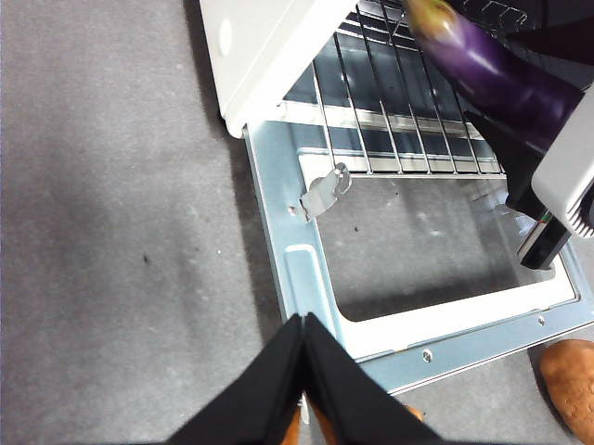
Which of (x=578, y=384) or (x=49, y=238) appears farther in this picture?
(x=578, y=384)

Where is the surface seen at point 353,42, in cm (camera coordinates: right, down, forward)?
(4.0, -14.8, 34.6)

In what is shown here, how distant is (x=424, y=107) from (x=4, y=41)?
11.86 inches

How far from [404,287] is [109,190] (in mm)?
210

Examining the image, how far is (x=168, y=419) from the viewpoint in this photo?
0.208 meters

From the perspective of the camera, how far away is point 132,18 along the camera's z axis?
0.283 metres

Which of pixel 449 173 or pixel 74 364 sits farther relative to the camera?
pixel 449 173

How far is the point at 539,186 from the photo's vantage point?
0.712 ft

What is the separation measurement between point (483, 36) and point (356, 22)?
129 mm

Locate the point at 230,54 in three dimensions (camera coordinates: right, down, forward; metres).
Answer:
(-0.041, -0.095, 0.236)

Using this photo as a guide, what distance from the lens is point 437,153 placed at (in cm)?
35.1

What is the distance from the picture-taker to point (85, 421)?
0.629ft

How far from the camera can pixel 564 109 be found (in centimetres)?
24.6

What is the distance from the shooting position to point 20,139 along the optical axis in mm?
221

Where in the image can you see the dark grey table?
[111,232]

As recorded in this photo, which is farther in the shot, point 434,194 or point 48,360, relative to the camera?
point 434,194

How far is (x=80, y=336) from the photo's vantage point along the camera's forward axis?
0.203 metres

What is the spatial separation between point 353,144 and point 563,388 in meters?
0.259
